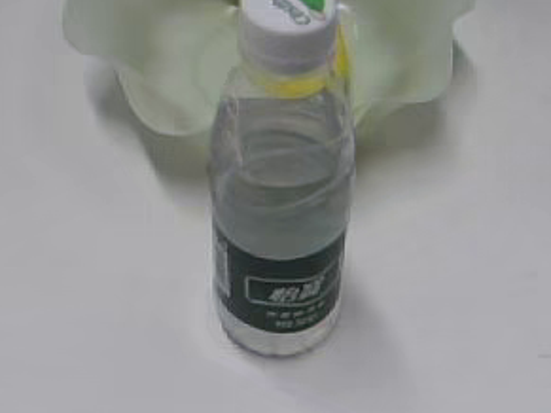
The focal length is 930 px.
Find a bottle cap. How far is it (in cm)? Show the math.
Position in the image: (290, 12)
Edge pixels: (239, 24), (337, 24)
Span in the image = 337 - 239 = 98 px
True span ≈ 3.1 cm
Distance from the camera = focal length × true span / span in the image = 930 × 3.1 / 98 = 29.4 cm
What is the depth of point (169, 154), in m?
0.485
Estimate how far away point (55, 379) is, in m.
0.405
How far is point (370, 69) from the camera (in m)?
0.531
